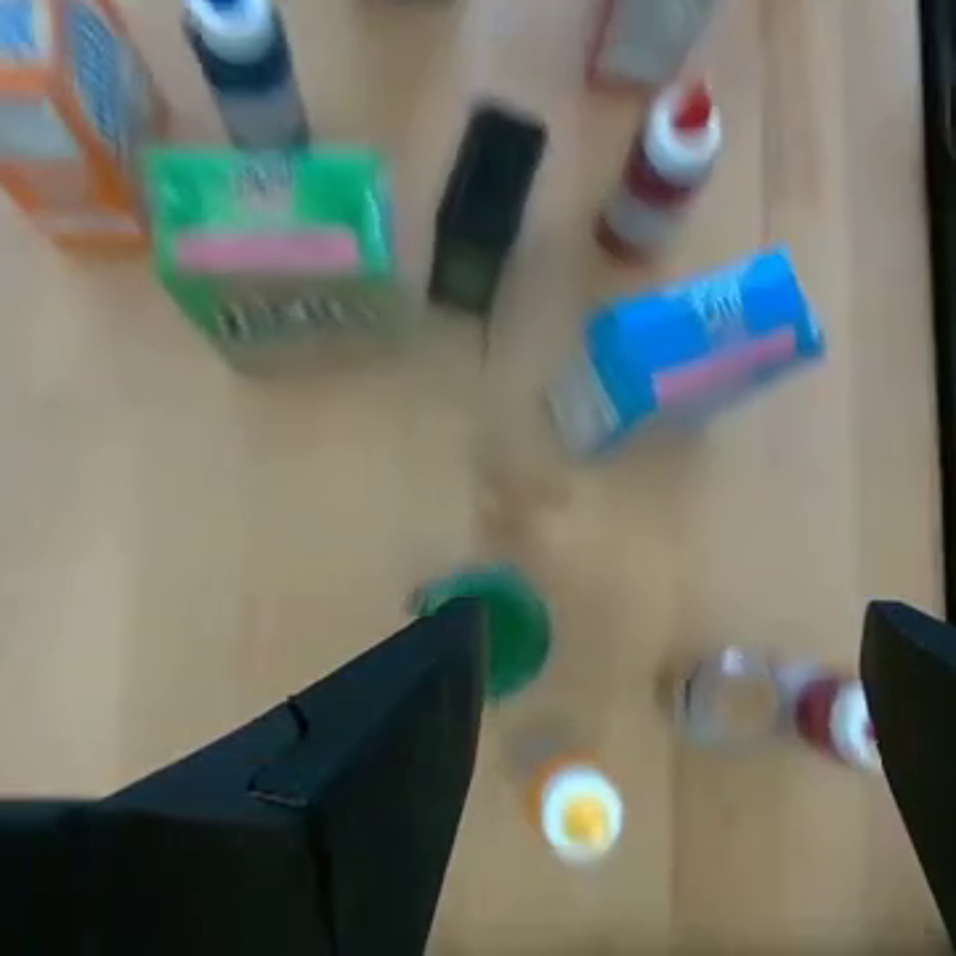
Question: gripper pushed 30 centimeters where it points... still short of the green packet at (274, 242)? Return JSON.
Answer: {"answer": false}

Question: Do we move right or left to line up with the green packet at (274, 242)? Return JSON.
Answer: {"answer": "left"}

